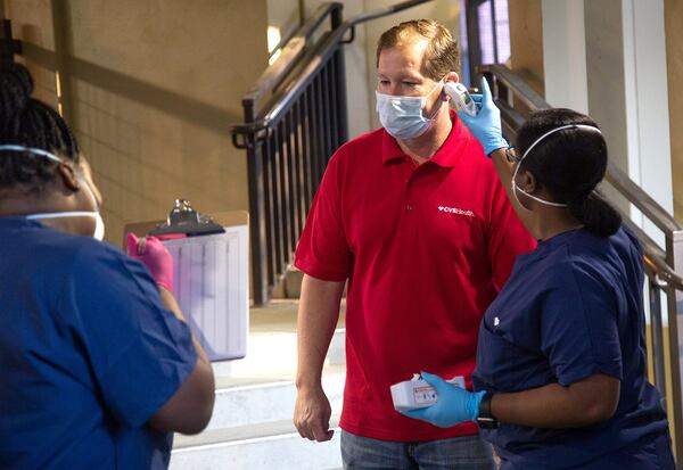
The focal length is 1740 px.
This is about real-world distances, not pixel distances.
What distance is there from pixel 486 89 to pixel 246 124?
4.51 m

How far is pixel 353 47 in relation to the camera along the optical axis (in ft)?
32.4

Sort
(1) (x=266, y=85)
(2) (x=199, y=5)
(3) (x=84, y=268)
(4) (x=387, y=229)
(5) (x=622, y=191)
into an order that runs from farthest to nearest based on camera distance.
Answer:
(2) (x=199, y=5)
(1) (x=266, y=85)
(5) (x=622, y=191)
(4) (x=387, y=229)
(3) (x=84, y=268)

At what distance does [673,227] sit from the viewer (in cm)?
538

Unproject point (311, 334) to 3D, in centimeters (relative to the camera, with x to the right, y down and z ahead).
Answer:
(-7, 22, 388)

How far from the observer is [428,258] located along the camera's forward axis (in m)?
3.60

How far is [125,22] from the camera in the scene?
10.3 meters

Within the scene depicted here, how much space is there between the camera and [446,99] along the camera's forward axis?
3821 millimetres

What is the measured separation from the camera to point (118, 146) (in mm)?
10482

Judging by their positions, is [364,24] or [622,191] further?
[364,24]

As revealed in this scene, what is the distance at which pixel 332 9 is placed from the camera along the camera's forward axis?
9501 mm

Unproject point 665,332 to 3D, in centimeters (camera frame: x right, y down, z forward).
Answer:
(129, 39, 691)

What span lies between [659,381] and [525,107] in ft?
6.35

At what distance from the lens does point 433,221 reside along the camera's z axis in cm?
362

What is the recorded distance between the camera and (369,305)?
3676 millimetres

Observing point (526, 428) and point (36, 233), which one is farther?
point (526, 428)

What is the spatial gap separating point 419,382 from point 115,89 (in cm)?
736

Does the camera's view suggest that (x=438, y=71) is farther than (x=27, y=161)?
Yes

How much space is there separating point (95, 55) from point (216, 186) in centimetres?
115

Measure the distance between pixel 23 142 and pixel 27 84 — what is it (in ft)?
0.38

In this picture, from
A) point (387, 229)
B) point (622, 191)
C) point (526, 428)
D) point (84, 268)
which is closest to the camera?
point (84, 268)

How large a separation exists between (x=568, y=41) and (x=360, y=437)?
386 centimetres

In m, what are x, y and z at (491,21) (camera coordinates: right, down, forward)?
(0.87, -1.24, 10.05)
